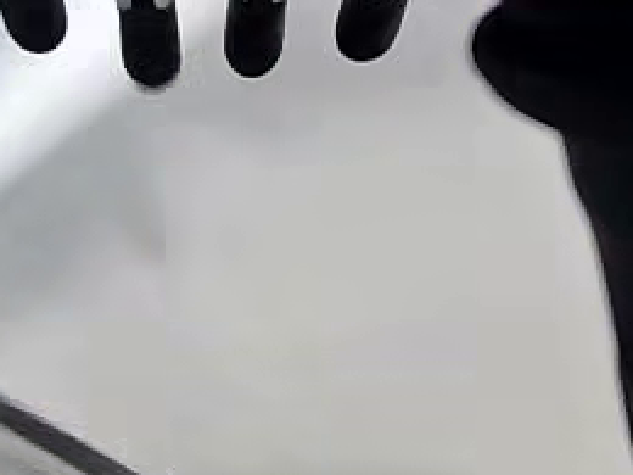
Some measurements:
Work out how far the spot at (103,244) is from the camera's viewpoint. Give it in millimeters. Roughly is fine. 608 mm
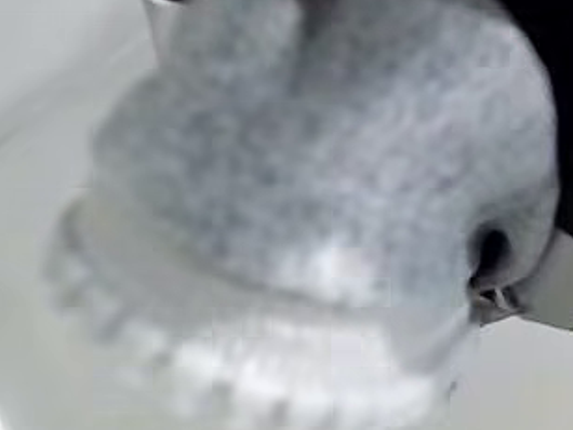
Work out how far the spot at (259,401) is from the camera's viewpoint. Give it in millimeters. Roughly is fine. 64 mm
